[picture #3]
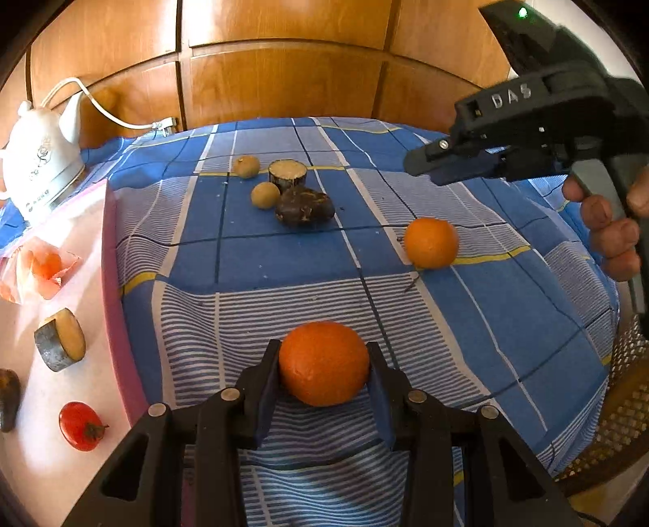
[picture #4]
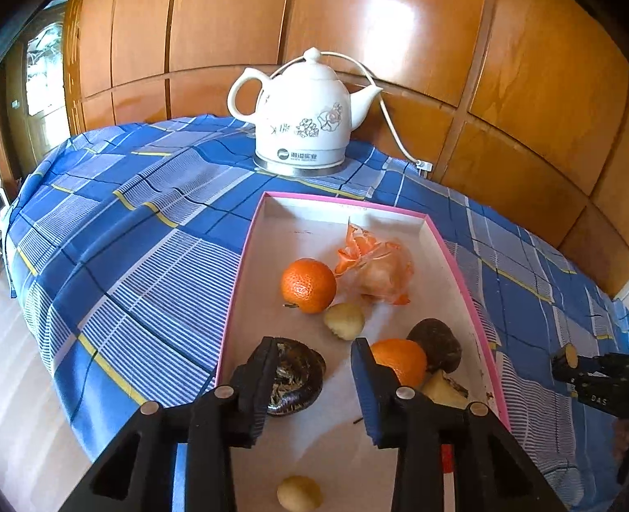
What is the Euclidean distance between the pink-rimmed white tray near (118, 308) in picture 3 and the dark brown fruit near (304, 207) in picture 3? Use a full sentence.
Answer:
The dark brown fruit near (304, 207) in picture 3 lies at a distance from the pink-rimmed white tray near (118, 308) in picture 3 of about 14.2 centimetres.
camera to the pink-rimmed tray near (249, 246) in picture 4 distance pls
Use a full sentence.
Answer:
The pink-rimmed tray near (249, 246) in picture 4 appears at a camera distance of 19.9 centimetres.
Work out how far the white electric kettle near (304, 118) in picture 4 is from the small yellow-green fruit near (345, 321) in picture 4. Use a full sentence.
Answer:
The distance from the white electric kettle near (304, 118) in picture 4 to the small yellow-green fruit near (345, 321) in picture 4 is 26.8 centimetres.
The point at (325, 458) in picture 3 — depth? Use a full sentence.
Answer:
The camera sees the point at (325, 458) in picture 3 at a depth of 8.7 centimetres.
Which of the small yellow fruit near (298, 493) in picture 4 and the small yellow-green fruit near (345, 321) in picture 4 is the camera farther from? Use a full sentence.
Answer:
Comparing the small yellow fruit near (298, 493) in picture 4 with the small yellow-green fruit near (345, 321) in picture 4, the object at greater depth is the small yellow-green fruit.
